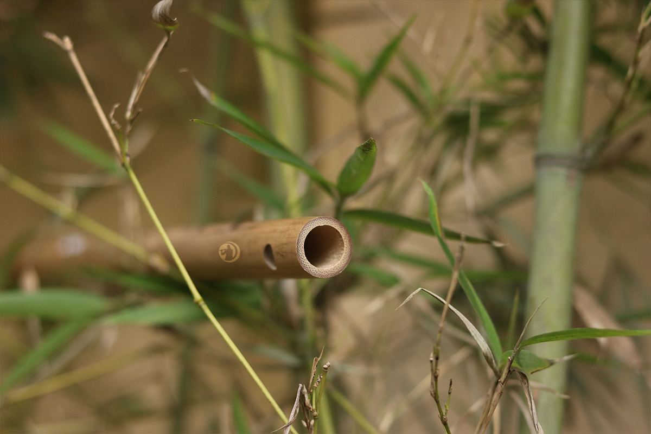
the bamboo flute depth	0.325 m
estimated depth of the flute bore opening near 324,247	0.276 m
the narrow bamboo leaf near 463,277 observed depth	0.298 m
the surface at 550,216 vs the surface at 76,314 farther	the surface at 76,314
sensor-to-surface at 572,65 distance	0.368 m
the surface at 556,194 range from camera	0.354 m
